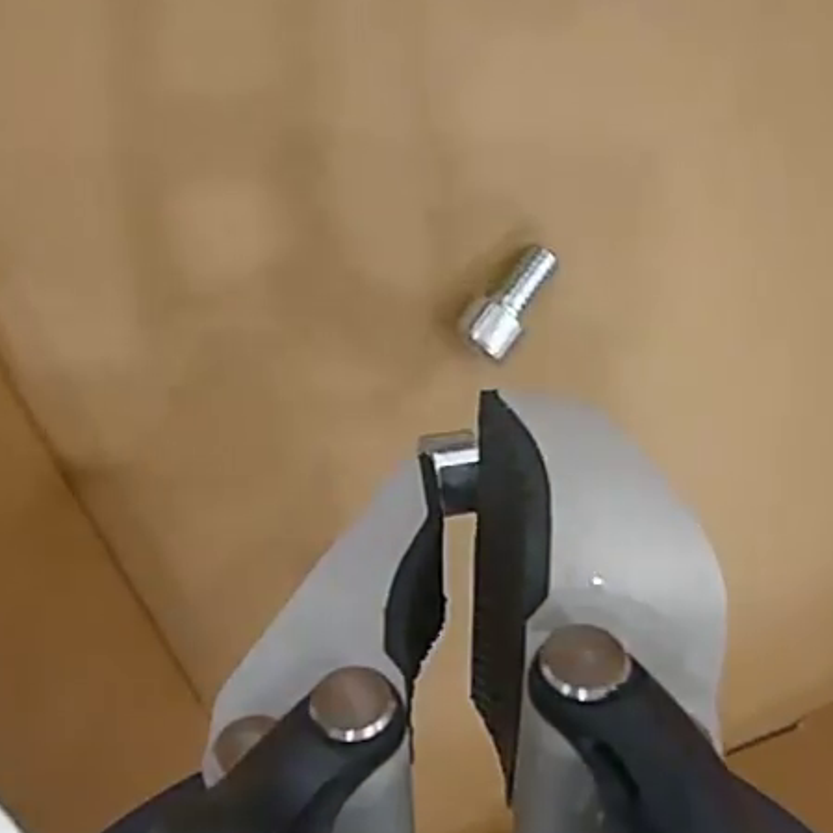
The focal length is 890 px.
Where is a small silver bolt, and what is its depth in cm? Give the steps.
Position in the image: (490, 323)
Edge pixels: (474, 346), (556, 261)
Apparent size = √((556 - 474)² + (346 - 261)²) = 118 px
Real size ≈ 2.2 cm
Distance from the camera = focal length · real size / apparent size = 890 · 2.2 / 118 = 16.6 cm
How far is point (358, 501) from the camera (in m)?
0.175
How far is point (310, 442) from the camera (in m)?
0.169
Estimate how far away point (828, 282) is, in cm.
17.8
